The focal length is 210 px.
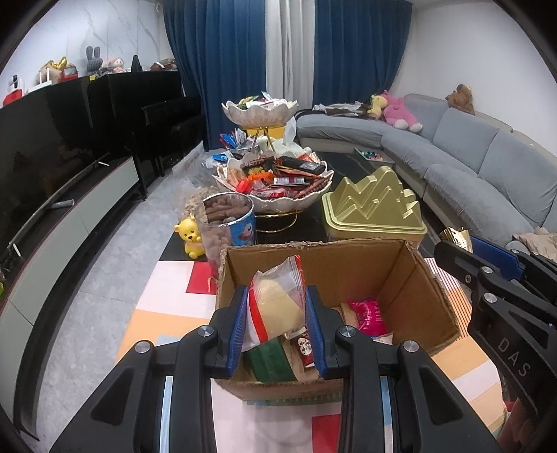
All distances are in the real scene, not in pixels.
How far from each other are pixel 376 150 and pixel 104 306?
2250 millimetres

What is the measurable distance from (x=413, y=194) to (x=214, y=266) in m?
0.397

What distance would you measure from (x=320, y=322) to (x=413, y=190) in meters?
1.602

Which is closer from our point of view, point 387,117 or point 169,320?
point 169,320

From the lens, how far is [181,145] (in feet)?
5.508

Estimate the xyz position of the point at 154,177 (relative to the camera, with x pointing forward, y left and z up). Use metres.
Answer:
(1.815, 1.202, 0.590)

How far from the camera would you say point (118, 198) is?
3.826 feet

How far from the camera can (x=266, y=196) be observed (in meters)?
0.445

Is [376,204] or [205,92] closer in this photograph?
[376,204]

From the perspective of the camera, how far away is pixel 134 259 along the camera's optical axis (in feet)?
3.293

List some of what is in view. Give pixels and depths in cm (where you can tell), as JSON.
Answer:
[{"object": "cardboard box", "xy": [365, 265], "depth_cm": 26.7}, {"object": "clear snack bag", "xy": [279, 307]}]

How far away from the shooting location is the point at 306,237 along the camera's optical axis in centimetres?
48.9

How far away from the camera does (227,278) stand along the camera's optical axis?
22.9 centimetres

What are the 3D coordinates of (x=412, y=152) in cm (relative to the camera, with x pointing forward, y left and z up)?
(116.6, -93.2, 58.0)

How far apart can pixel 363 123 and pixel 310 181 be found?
1669 mm

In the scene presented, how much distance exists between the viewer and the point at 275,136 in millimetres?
861

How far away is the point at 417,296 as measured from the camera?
0.726 ft

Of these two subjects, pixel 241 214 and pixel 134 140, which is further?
pixel 134 140
